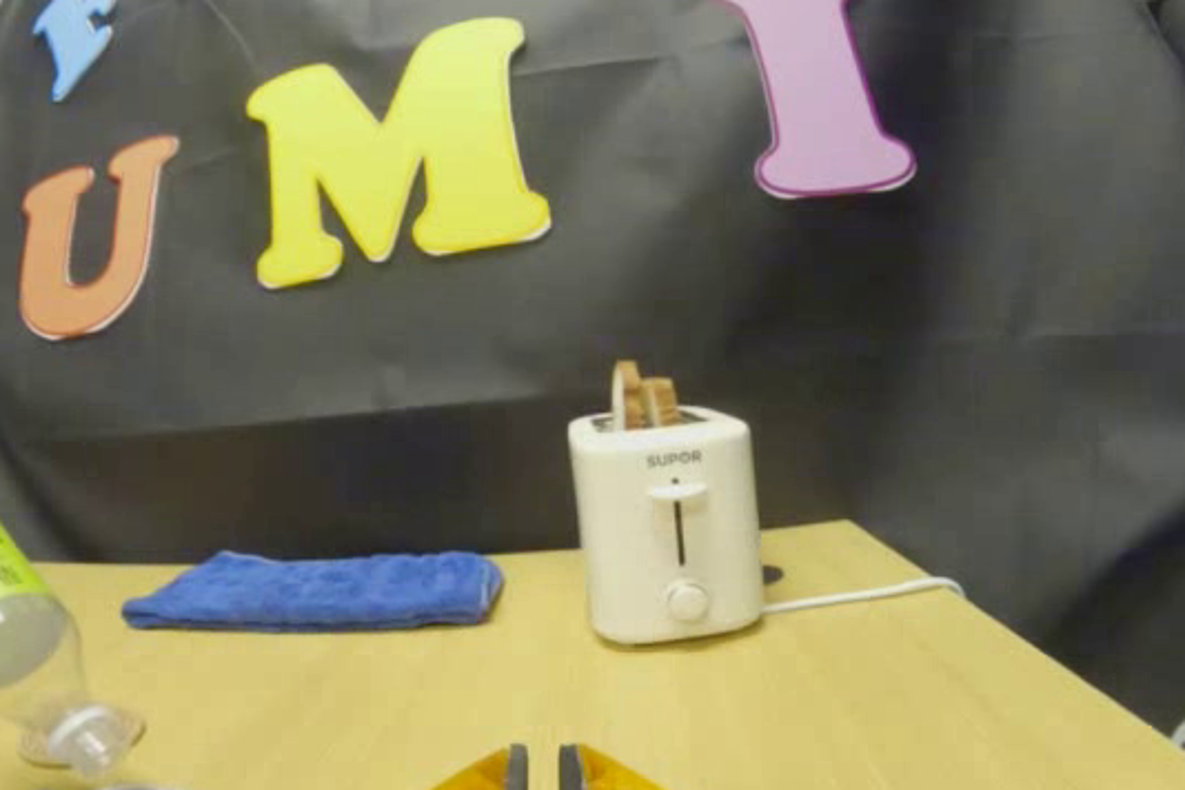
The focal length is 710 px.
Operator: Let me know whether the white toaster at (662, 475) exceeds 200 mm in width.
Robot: no
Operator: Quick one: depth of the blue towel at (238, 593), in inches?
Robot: about 23.5 in
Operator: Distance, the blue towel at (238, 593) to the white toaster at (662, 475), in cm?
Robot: about 41.4 cm
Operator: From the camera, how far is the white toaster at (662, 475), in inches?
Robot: about 17.8 in
